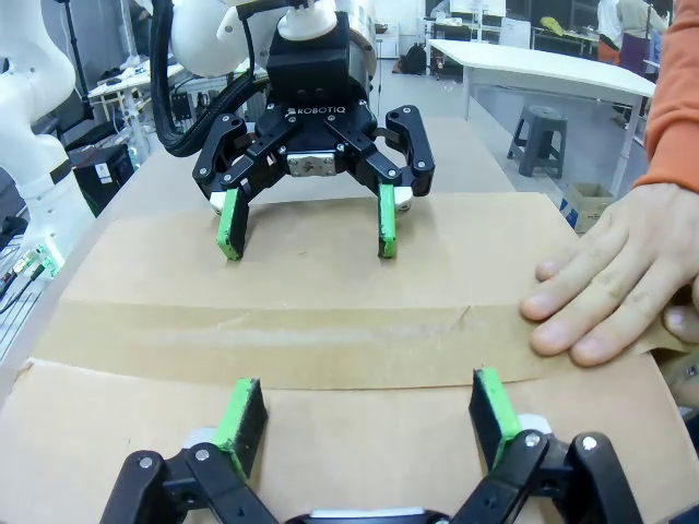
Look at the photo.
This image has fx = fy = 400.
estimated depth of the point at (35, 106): 17.6 in
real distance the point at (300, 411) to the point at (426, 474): 2.2 in
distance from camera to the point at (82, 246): 17.2 in
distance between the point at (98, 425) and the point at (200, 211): 7.1 in
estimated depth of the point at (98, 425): 5.2 in
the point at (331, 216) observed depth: 10.2 in
